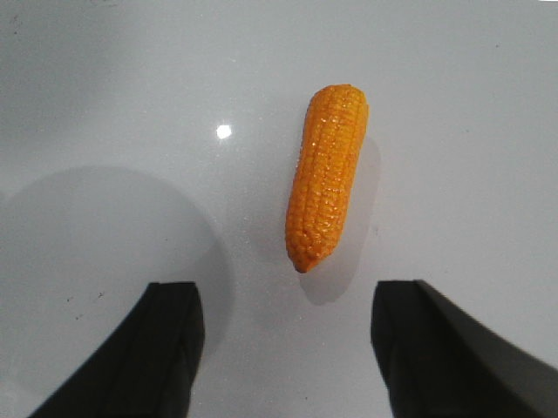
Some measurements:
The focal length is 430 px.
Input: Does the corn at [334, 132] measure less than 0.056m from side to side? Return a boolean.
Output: true
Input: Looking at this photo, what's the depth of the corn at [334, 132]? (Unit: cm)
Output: In camera coordinates, the corn at [334, 132] has a depth of 28.6cm.
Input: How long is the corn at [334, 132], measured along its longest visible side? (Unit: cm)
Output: End to end, the corn at [334, 132] spans about 13.2cm.
